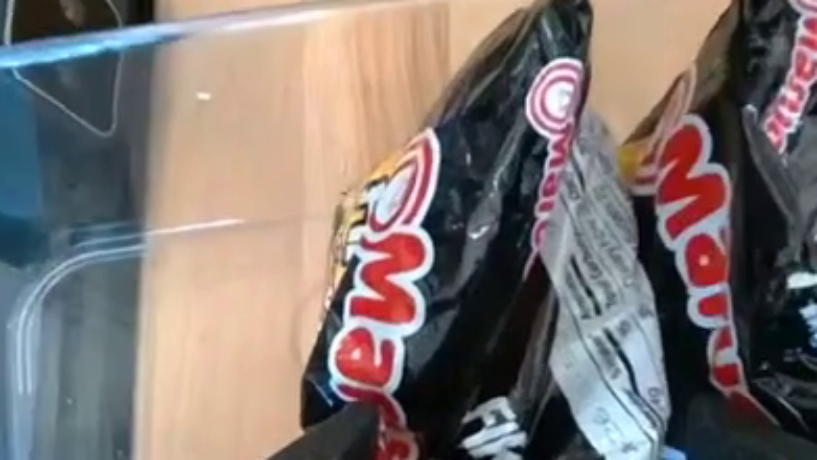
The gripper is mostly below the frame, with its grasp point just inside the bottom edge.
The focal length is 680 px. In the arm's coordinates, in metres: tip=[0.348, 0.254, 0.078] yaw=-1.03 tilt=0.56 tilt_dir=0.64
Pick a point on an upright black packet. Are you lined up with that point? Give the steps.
Upright black packet: at (517, 364)
Going straight down, the gripper lands at: (529, 441)
Gap right in the image ≈ -0.002 m
Gap up in the image ≈ 0.010 m
Image right, in the arm's axes = (cos(yaw), sin(yaw)) = (cos(-1.03), sin(-1.03)) = (0.515, -0.857)
Image up, in the arm's axes = (-sin(yaw), cos(yaw)) = (0.857, 0.515)
Move = gap right · image right + gap up · image up = -0.002 · (0.515, -0.857) + 0.010 · (0.857, 0.515) = (0.008, 0.007) m
Goal = tip + move = (0.348, 0.254) + (0.008, 0.007) = (0.356, 0.261) m
Distance to move = √(0.008² + 0.007²) = 0.011 m
Lined up (within 0.02 m)? 0.011 < 0.02, so yes
